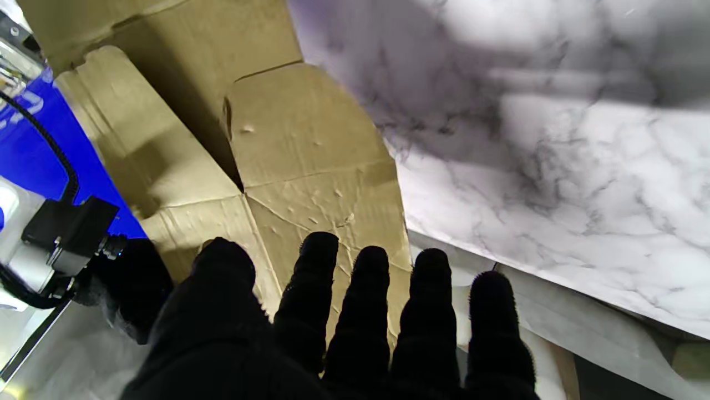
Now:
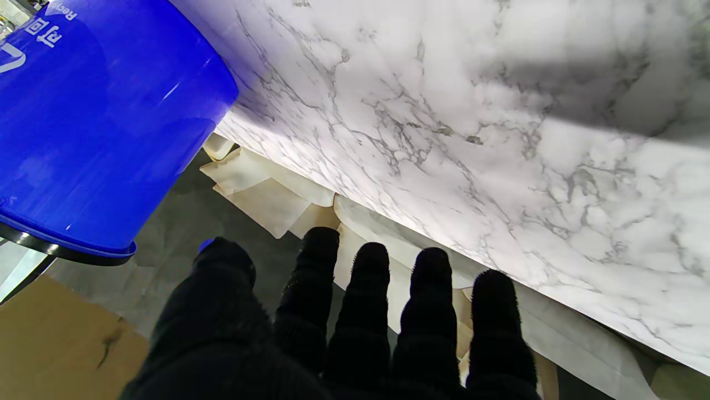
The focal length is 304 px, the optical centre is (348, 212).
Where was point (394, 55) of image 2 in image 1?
[362, 63]
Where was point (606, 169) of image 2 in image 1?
[562, 142]
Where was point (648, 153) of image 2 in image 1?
[592, 120]
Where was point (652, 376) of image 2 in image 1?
[672, 356]
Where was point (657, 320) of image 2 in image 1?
[651, 288]
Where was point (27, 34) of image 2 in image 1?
[41, 81]
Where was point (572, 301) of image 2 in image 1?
[571, 282]
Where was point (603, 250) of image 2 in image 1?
[583, 223]
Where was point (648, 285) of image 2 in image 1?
[632, 251]
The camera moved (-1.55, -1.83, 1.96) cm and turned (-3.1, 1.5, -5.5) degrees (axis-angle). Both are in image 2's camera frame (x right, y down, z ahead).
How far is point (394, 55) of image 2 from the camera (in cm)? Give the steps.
In image 1: (362, 63)
Lens distortion: small
Corrected for the turn = (362, 63) rotated by (3.1, -1.5, 5.5) degrees = (370, 44)
Disparity in x = 370 - 394 = -24 px
Pixels from centre = 370 - 348 = 22 px
Depth = (focal length * move right - pixels from centre * move ahead) / disparity = (304 * (-1.55) - 22 * 1.96) / (-24) = (-471.2 - 43.12) / (-24) = -514.32 / (-24) = 21.4 cm
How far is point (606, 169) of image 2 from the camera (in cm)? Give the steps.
In image 1: (562, 142)
Lens distortion: small
Corrected for the turn = (562, 142) rotated by (3.1, -1.5, 5.5) degrees = (559, 146)
Disparity in x = 559 - 606 = -47 px
Pixels from centre = 559 - 348 = 211 px
Depth = (focal length * move right - pixels from centre * move ahead) / disparity = (304 * (-1.55) - 211 * 1.96) / (-47) = (-471.2 - 413.56) / (-47) = -884.76 / (-47) = 18.8 cm
